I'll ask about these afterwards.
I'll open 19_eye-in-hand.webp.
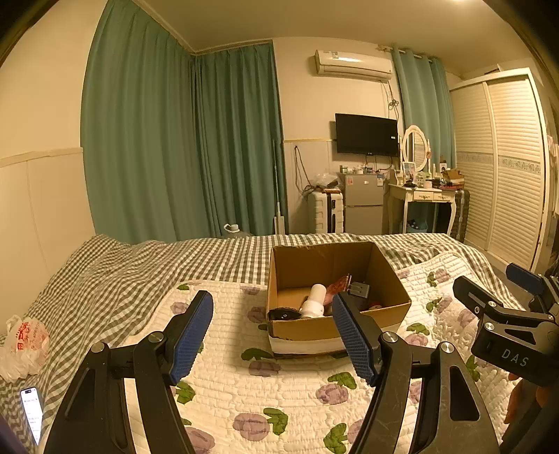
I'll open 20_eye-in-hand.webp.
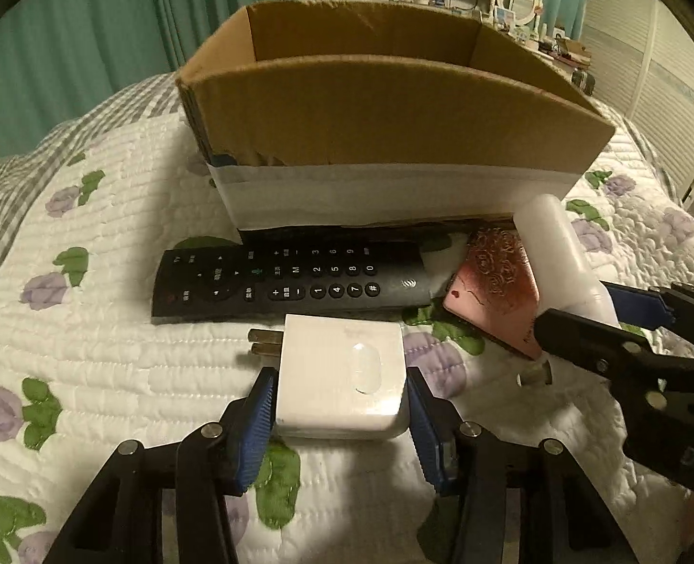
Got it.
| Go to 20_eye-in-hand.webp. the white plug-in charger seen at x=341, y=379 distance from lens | 108 mm |
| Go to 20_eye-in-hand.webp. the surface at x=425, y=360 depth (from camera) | 138 mm |
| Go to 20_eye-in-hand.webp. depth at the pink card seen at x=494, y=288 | 151 mm |
